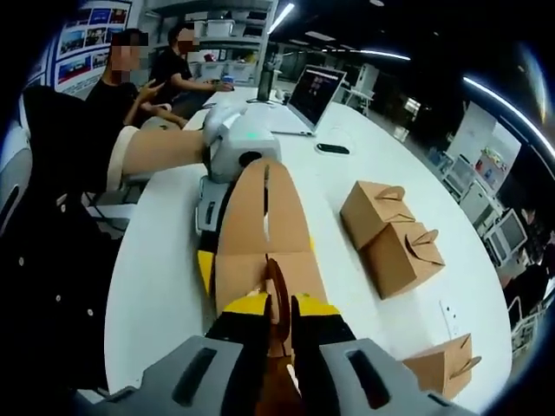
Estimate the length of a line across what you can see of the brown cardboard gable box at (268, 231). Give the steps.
Actual size ≈ 8.3 cm
Edges: (220, 238), (307, 227)
Size in pixels = √((307 − 220)² + (238 − 227)²) = 88 px
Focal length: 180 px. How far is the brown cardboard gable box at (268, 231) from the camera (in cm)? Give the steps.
Depth = focal length × actual size / size in pixels = 180 × 8.3 / 88 = 17.0 cm
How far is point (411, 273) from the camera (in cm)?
18.6
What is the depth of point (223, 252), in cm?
15.9
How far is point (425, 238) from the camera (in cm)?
20.8
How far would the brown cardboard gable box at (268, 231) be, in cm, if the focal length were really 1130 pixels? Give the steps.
Depth = focal length × actual size / size in pixels = 1130 × 8.3 / 88 = 106.6 cm
